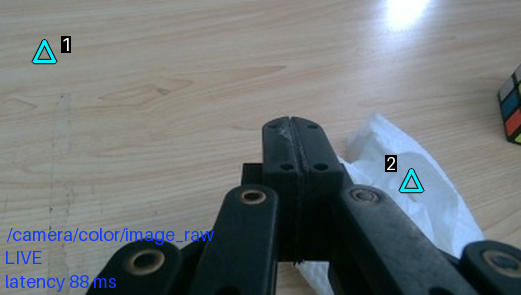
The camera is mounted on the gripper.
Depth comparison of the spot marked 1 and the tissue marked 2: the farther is the spot marked 1.
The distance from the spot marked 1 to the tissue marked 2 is 11 inches.
